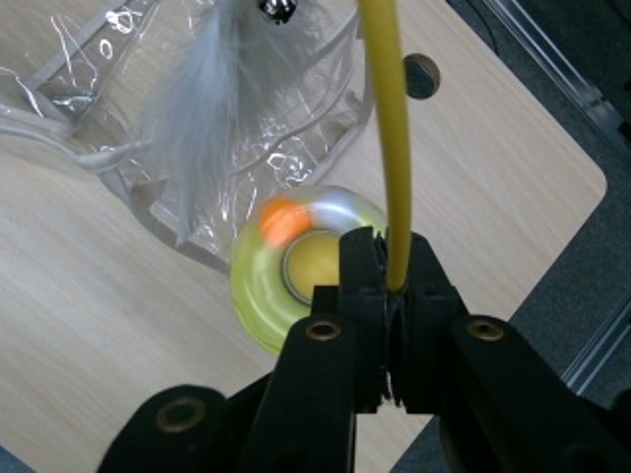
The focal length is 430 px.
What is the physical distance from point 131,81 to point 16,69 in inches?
3.72

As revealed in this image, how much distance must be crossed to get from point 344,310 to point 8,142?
1.394 ft

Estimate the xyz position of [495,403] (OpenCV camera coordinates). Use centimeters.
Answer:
(2.3, 2.2, 5.4)

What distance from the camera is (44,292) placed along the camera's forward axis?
1.277 feet

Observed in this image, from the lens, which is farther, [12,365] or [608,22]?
[608,22]

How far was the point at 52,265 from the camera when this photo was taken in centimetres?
39.1

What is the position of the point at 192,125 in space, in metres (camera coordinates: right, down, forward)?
(-0.114, -0.104, 0.408)

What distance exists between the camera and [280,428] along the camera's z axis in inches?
2.07

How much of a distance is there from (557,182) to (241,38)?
368mm

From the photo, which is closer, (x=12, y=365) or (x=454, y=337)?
(x=454, y=337)

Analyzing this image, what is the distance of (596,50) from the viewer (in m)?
1.216

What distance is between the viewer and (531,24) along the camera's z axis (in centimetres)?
119.0

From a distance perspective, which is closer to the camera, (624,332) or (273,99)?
(273,99)

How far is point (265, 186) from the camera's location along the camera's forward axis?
414mm

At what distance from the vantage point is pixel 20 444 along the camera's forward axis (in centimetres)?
38.3

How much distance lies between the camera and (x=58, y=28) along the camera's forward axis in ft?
1.309

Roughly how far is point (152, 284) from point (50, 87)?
19.8 centimetres

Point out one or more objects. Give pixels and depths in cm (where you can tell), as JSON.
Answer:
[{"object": "feather", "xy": [196, 119], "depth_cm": 40.8}, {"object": "pouch", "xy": [73, 89], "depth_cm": 39.7}, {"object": "thin yellow wand", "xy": [389, 127]}]
